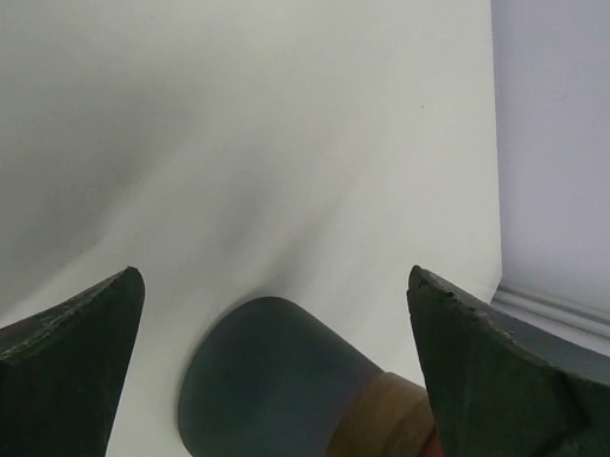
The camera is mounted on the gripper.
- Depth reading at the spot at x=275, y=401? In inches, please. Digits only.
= 7.6
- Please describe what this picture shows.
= The picture shows a close view of a dark, rounded object with a brown band on a pale surface, with two black gripper fingers at the lower edges.
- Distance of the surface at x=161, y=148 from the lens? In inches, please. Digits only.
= 6.6
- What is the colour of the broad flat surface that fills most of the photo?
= Off-white or light grey
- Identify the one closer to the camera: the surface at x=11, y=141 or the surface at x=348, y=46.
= surface at x=11, y=141
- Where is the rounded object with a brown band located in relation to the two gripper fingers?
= Between the two gripper fingers
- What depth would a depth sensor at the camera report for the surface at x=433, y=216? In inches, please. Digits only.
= 16.0
